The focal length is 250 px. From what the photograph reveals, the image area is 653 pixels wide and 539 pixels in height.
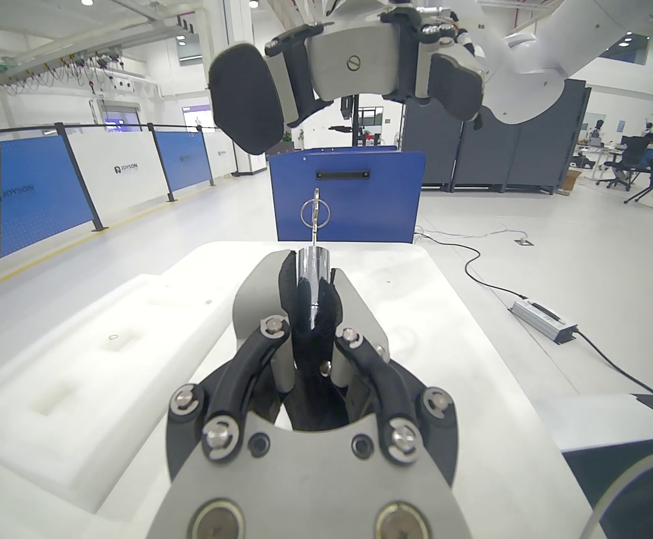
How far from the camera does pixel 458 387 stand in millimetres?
261

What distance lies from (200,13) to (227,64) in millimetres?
5780

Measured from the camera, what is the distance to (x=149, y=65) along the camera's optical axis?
196.14 inches

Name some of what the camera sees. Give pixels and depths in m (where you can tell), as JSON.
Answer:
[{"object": "key", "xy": [316, 215]}, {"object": "silver lock cylinder", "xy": [314, 265], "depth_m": 0.128}]

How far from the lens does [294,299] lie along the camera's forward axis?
0.393 feet

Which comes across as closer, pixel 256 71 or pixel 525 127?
pixel 256 71

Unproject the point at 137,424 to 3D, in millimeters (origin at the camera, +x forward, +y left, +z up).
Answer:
(225, 170, -147)

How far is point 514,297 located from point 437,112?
300.0 cm

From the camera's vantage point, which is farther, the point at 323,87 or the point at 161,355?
the point at 161,355

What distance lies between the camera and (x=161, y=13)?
368.1 cm

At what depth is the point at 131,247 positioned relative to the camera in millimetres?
2309

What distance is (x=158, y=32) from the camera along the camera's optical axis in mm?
4075

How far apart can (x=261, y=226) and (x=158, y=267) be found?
3.686 ft

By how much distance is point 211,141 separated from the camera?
505.2 centimetres

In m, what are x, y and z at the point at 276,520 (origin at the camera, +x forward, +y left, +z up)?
(0.045, 0.007, -0.049)

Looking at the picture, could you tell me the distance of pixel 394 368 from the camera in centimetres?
7.9

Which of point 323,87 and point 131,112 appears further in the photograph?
point 131,112

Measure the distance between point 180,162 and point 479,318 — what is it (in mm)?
4871
